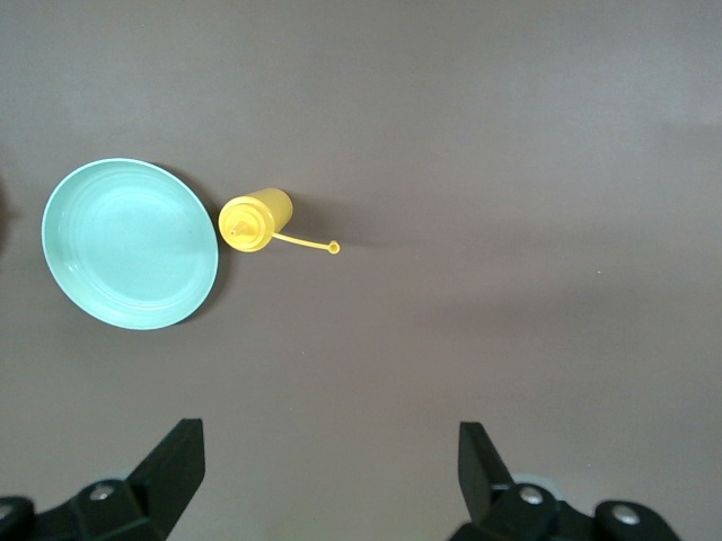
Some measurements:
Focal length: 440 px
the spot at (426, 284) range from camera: 532 mm
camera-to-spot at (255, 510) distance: 620 mm
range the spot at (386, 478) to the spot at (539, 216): 406 mm
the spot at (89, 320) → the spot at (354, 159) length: 387 mm
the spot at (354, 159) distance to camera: 494 mm
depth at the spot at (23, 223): 511 mm
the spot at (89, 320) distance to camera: 544 mm
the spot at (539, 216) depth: 512 mm
